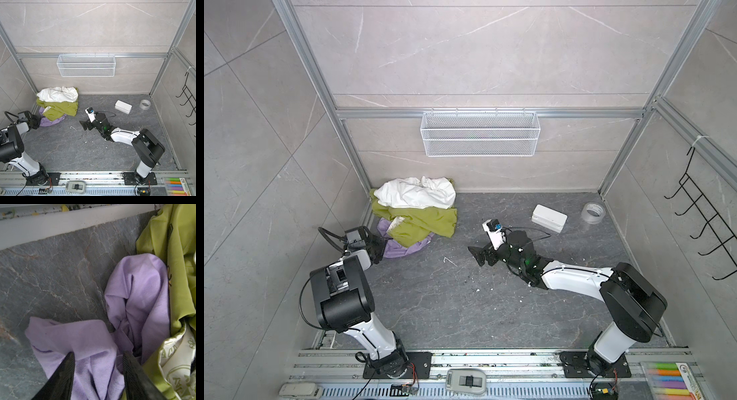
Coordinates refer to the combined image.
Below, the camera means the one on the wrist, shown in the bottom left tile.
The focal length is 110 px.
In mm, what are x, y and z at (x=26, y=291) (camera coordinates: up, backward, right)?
(9, -97, -63)

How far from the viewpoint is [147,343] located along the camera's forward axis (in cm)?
14.3

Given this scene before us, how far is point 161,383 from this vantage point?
0.290 feet

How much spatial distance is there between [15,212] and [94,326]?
125 mm

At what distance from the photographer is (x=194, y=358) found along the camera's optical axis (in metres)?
0.144

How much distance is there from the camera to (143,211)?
0.673ft

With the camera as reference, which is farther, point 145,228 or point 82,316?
point 145,228

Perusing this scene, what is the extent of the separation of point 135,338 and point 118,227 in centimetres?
15.8

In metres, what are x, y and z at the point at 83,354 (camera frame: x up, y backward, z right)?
(-0.043, -0.099, -0.012)

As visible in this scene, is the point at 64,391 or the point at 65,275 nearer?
the point at 64,391

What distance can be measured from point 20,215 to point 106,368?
168mm

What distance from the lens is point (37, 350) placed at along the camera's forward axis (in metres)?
0.098

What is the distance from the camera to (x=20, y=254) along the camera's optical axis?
9.0 cm

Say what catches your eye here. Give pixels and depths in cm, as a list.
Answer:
- lavender cloth (138, 285): 13.8 cm

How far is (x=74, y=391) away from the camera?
0.125 metres

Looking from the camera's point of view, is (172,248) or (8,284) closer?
(8,284)

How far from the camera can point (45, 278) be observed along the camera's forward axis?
0.105m

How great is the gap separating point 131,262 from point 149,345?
100mm
